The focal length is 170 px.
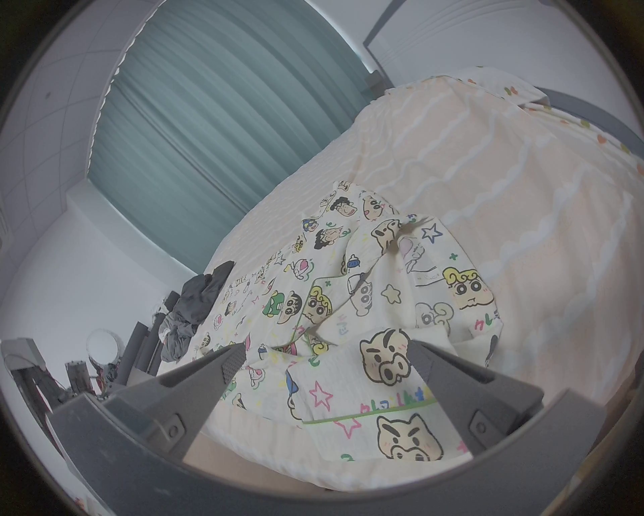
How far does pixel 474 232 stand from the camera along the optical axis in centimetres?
14.6

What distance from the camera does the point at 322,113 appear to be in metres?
1.193

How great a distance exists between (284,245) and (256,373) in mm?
301

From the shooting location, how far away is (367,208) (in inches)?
10.11

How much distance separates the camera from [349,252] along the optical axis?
0.234 metres

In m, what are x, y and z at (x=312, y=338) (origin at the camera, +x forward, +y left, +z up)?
(0.194, 0.011, -0.095)

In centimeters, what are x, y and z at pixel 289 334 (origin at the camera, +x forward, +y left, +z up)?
(22.4, 4.4, -10.4)

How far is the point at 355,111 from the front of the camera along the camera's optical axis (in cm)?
121.8

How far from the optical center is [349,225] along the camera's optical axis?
0.942 ft

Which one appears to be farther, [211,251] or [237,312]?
[211,251]

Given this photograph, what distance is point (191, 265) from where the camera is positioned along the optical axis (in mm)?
2267

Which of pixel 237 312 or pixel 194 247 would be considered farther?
pixel 194 247

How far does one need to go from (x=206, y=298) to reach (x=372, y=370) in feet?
2.212

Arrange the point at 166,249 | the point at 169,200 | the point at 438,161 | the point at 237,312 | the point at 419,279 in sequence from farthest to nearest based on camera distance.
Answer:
1. the point at 166,249
2. the point at 169,200
3. the point at 237,312
4. the point at 438,161
5. the point at 419,279

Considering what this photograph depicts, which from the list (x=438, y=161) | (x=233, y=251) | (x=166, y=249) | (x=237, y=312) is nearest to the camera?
(x=438, y=161)

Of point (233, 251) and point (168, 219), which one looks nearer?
point (233, 251)

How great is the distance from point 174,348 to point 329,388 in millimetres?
713

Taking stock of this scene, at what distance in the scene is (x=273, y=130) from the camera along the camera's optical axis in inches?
50.05

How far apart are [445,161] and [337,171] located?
1.265 feet

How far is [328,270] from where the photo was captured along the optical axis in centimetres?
24.6

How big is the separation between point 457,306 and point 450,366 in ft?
0.294

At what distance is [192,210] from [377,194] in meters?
2.188

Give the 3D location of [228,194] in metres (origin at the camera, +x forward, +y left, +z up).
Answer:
(1.638, 0.986, 0.670)
